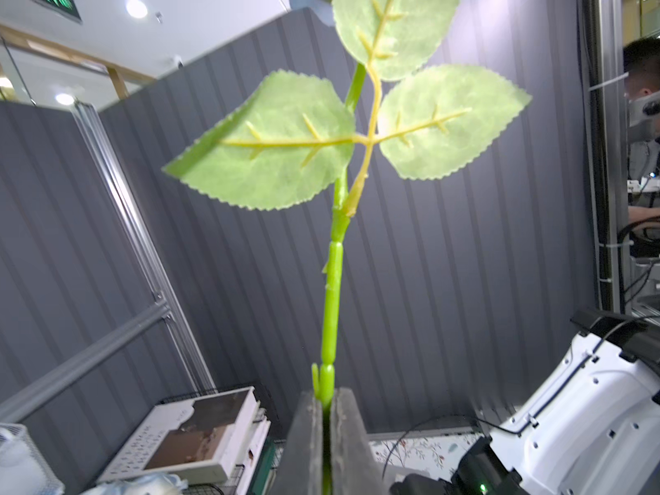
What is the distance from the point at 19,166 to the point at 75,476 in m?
0.542

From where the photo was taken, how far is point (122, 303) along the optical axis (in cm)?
61.8

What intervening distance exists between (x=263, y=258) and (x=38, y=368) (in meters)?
0.428

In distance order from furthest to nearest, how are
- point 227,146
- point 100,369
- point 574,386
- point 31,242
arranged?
1. point 100,369
2. point 31,242
3. point 574,386
4. point 227,146

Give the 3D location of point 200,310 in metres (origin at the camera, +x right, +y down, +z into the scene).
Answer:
(-0.343, 0.156, 0.723)

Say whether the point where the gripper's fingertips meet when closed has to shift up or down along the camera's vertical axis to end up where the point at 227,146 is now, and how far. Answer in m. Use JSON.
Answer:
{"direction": "up", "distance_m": 0.076}

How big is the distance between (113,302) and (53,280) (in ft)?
0.389

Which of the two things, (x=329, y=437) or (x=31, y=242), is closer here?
(x=329, y=437)

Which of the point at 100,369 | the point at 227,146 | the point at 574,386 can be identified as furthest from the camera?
the point at 100,369

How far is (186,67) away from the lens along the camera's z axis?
558 mm

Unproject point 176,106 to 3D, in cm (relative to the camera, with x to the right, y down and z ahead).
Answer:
(-33.1, -28.4, 58.5)

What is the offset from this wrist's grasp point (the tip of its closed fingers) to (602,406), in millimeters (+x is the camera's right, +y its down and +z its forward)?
(272, 97, 187)

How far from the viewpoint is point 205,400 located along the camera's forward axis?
62.9 cm

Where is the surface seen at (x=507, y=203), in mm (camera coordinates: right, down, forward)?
(336, -78, 537)

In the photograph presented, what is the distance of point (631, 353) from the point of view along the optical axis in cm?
28.5

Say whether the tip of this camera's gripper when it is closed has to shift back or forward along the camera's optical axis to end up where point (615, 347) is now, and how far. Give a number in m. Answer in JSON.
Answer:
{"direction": "forward", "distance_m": 0.203}

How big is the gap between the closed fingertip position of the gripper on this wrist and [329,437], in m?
0.014

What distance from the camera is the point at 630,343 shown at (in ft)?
0.946

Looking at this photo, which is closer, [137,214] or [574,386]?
[574,386]

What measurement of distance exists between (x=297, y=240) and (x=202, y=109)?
327 millimetres

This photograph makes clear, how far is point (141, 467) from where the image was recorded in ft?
1.660

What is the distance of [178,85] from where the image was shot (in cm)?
57.2

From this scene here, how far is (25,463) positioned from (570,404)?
0.670 metres

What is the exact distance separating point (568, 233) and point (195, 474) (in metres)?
0.791

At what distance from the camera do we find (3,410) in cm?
40.9

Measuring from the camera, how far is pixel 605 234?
51.3cm
